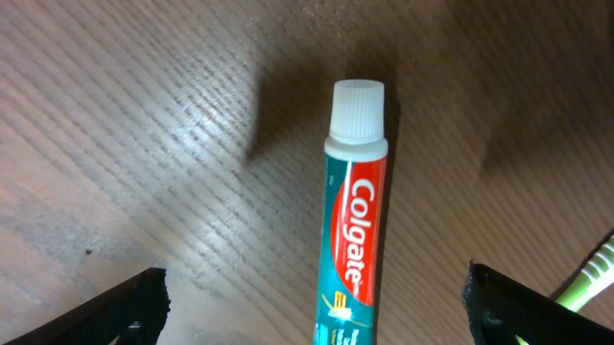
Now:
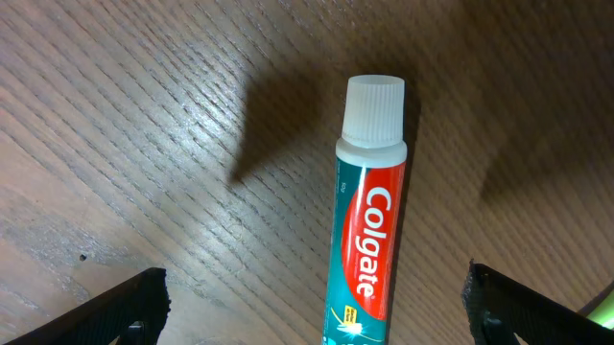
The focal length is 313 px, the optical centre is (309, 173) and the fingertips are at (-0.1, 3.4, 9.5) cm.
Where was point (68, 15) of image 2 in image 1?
[81, 27]
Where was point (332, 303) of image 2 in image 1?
[323, 289]
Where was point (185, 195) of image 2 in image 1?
[186, 192]
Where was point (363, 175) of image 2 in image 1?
[349, 169]
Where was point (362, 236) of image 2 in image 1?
[348, 224]
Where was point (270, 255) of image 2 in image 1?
[265, 247]
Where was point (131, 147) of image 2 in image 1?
[137, 146]
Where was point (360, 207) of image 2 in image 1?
[346, 198]
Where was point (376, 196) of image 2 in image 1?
[361, 188]
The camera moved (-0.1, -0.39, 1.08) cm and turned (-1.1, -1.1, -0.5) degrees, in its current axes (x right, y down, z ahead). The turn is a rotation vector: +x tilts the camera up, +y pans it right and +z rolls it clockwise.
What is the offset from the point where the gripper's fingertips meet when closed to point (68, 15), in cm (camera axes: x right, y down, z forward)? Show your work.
Same point in image 1: (81, 27)
Lens distortion: small
With the camera's turn undone = (81, 27) rotated by (1.1, 1.1, 0.5) degrees = (89, 20)
Shift in x = 89 - 68 = 21 px
Pixels from centre = 89 - 309 = -220 px
Depth = (focal length × move right - pixels from centre × move ahead) / shift = (313 × (-0.1) - (-220) × 1.08) / 21 = (-31.3 - (-237.6)) / 21 = 206.3 / 21 = 9.8 cm
Right of the camera = (x - centre x) × depth / focal length = (68 - 309) × 9.8 / 313 = -7.5 cm
Down from the camera = (y - centre y) × depth / focal length = (15 - 173) × 9.8 / 313 = -4.9 cm
From the fingertips = (right, down, depth) - fingertips = (-7.5, -4.9, 9.8) - (-0.1, 3.4, 9.5) = (-7.4, -8.3, 0.3) cm
Is that point where the fingertips would close? no
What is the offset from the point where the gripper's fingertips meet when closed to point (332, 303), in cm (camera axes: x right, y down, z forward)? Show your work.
Same point in image 1: (323, 289)
Lens distortion: small
With the camera's turn undone = (323, 289) rotated by (1.1, 1.1, 0.5) degrees = (328, 282)
Shift in y = 282 - 303 = -21 px
Pixels from centre = 282 - 173 = 109 px
Depth = (focal length × move down - pixels from centre × move ahead) / shift = (313 × (-0.39) - 109 × 1.08) / (-21) = (-122.07 - 117.72) / (-21) = -239.79 / (-21) = 11.4 cm
Right of the camera = (x - centre x) × depth / focal length = (332 - 309) × 11.4 / 313 = 0.8 cm
Down from the camera = (y - centre y) × depth / focal length = (303 - 173) × 11.4 / 313 = 4.7 cm
From the fingertips = (right, down, depth) - fingertips = (0.8, 4.7, 11.4) - (-0.1, 3.4, 9.5) = (0.9, 1.3, 1.9) cm
Is that point where the fingertips would close? no
